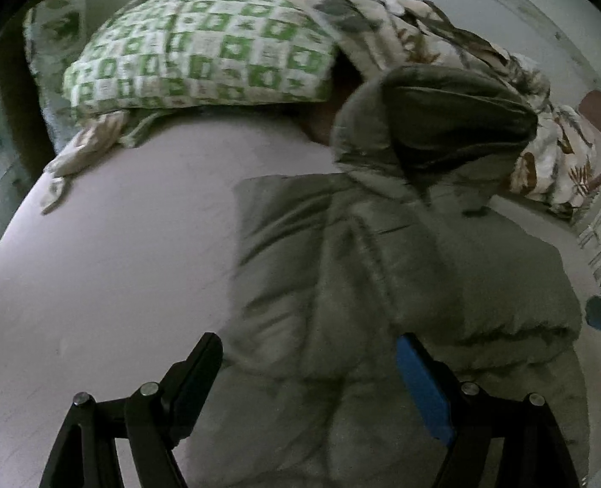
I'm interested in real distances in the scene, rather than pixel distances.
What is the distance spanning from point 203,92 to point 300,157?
0.613ft

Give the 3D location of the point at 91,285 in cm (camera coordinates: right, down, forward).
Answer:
(-22.2, 3.8, 20.9)

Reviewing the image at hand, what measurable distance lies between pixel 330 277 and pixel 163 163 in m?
0.296

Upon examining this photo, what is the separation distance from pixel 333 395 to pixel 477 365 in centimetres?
15.5

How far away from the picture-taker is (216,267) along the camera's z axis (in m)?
0.247

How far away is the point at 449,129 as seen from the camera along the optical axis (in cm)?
26.3

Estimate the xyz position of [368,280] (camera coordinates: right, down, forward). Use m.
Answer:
(0.057, 0.031, 0.213)

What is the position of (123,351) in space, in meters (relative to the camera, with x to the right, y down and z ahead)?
(-0.159, 0.090, 0.177)

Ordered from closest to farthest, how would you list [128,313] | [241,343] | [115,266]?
[241,343] → [128,313] → [115,266]

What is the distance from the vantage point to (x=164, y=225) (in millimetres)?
268

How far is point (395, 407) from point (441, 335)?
87 mm

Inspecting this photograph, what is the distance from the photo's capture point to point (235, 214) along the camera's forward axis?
292 mm

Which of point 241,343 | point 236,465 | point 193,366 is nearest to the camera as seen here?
point 193,366

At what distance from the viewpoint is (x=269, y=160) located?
0.364 m

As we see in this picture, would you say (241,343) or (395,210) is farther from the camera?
(395,210)

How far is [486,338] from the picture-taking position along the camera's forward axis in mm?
214

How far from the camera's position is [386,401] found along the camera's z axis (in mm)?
160

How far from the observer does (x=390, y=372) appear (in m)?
0.175

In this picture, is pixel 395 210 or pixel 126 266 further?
pixel 395 210

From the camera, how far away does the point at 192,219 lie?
28.0cm

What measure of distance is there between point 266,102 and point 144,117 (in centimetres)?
21.5

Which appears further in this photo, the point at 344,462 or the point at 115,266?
the point at 115,266

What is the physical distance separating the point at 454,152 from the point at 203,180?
34.4cm
